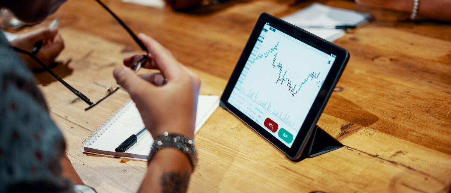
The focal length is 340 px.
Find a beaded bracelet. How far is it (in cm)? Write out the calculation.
Position in the image: (175, 144)
Edges: (153, 140), (196, 151)
Apparent size = √((196 − 153)² + (151 − 140)²) = 44 px
Real size ≈ 5.7 cm
Distance = focal length × real size ÷ apparent size = 340 × 5.7 ÷ 44 = 44.0 cm
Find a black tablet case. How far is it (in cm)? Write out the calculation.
Position in the image: (318, 144)
Edges: (292, 160), (333, 137)
Apparent size = √((333 − 292)² + (160 − 137)²) = 47 px
Real size ≈ 7.5 cm
Distance = focal length × real size ÷ apparent size = 340 × 7.5 ÷ 47 = 54.3 cm
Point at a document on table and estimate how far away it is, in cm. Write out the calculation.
Position in the image: (133, 125)
Edges: (81, 149), (218, 104)
Apparent size = √((218 − 81)² + (149 − 104)²) = 144 px
Real size ≈ 25.8 cm
Distance = focal length × real size ÷ apparent size = 340 × 25.8 ÷ 144 = 60.9 cm
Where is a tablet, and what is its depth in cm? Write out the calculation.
Position in the image: (283, 82)
Edges: (271, 143), (295, 26)
Apparent size = √((295 − 271)² + (143 − 26)²) = 119 px
Real size ≈ 19.1 cm
Distance = focal length × real size ÷ apparent size = 340 × 19.1 ÷ 119 = 54.6 cm
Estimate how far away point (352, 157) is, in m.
0.529
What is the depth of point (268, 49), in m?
0.584
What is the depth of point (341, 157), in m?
0.532
